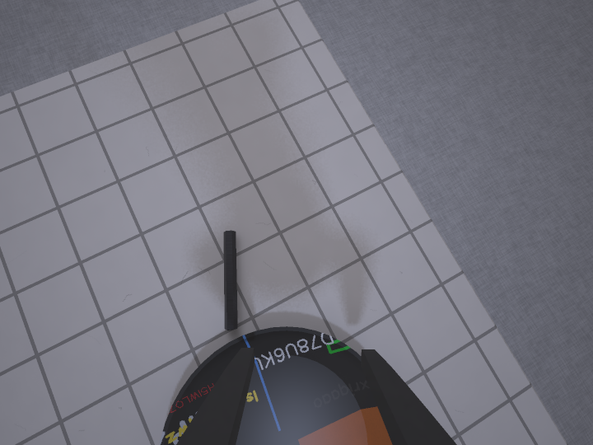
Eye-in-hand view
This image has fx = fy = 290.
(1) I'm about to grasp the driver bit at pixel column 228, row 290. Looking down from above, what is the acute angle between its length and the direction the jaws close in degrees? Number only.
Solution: 86
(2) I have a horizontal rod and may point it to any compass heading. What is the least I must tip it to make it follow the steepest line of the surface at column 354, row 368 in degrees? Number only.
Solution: 32
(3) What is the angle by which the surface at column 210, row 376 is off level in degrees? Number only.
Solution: 31
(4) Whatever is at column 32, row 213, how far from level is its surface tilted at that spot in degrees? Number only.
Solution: 0
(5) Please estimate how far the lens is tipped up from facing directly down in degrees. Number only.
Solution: 11
